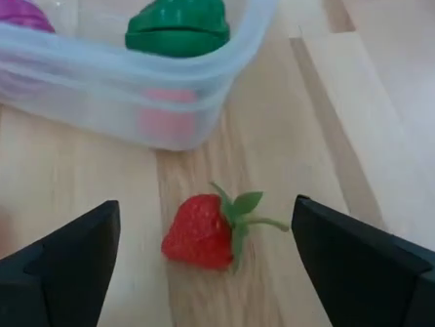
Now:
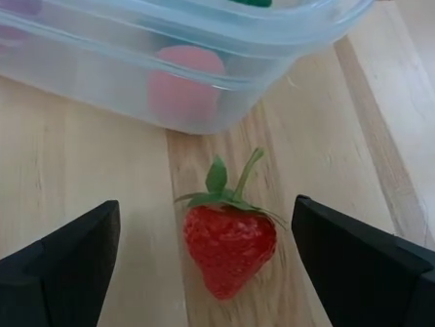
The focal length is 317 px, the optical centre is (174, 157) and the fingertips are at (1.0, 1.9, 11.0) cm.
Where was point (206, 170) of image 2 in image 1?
[188, 180]
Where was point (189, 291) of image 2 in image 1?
[171, 283]
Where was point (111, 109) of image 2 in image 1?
[111, 134]
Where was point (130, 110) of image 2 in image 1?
[124, 134]
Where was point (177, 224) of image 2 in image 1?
[162, 227]
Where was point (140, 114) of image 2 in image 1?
[133, 137]
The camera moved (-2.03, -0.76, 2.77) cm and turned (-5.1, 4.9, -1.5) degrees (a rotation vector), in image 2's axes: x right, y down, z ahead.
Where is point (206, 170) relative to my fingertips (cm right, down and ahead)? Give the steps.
In image 1: (188, 180)
Lens distortion: small
With the camera's turn undone = (188, 180) rotated by (5.1, -4.9, 1.5) degrees = (161, 152)
Shift in x = 161 − 206 = -45 px
Pixels from centre = 161 − 174 = -13 px
Depth = (focal length × move right − pixels from centre × move ahead) ÷ shift = (317 × (-2.03) − (-13) × 2.77) ÷ (-45) = (-643.51 − (-36.01)) ÷ (-45) = -607.5 ÷ (-45) = 13.5 cm
Right of the camera = (x − centre x) × depth ÷ focal length = (206 − 174) × 13.5 ÷ 317 = 1.4 cm
Down from the camera = (y − centre y) × depth ÷ focal length = (170 − 157) × 13.5 ÷ 317 = 0.6 cm
From the fingertips = (right, down, depth) − fingertips = (1.4, 0.6, 13.5) − (1.0, 1.9, 11.0) = (0.4, -1.3, 2.5) cm
Would closing now pinch that exact spot? no
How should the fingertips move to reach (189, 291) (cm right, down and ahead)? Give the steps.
In image 1: (171, 283)
Lens distortion: small
With the camera's turn undone = (171, 283) rotated by (5.1, -4.9, 1.5) degrees = (141, 251)
Shift in x = 141 − 189 = -48 px
Pixels from centre = 141 − 174 = -33 px
Depth = (focal length × move right − pixels from centre × move ahead) ÷ shift = (317 × (-2.03) − (-33) × 2.77) ÷ (-48) = (-643.51 − (-91.41)) ÷ (-48) = -552.1 ÷ (-48) = 11.5 cm
Right of the camera = (x − centre x) × depth ÷ focal length = (189 − 174) × 11.5 ÷ 317 = 0.5 cm
Down from the camera = (y − centre y) × depth ÷ focal length = (291 − 157) × 11.5 ÷ 317 = 4.9 cm
From the fingertips = (right, down, depth) − fingertips = (0.5, 4.9, 11.5) − (1.0, 1.9, 11.0) = (-0.5, 3.0, 0.5) cm
Would closing now pinch that exact spot? no
